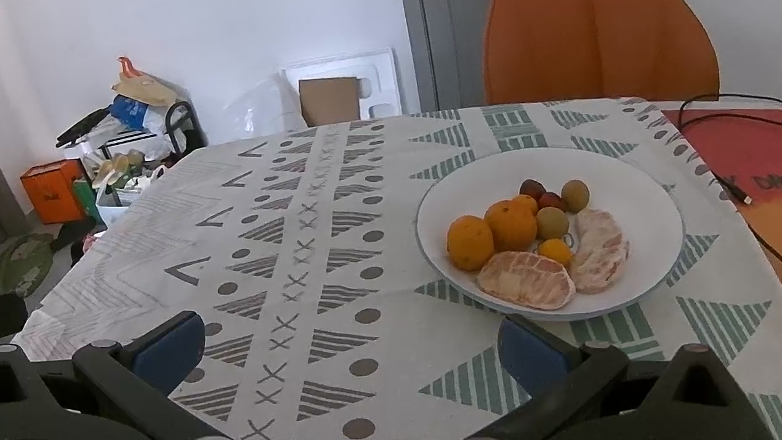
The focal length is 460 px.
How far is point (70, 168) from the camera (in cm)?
210.0
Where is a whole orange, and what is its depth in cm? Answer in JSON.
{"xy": [470, 236], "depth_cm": 31.4}
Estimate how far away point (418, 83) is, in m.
1.763
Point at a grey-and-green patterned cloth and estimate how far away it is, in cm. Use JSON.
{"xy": [337, 336], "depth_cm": 31.3}
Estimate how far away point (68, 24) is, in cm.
180.2
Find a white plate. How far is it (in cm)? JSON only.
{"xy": [638, 203], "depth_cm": 31.6}
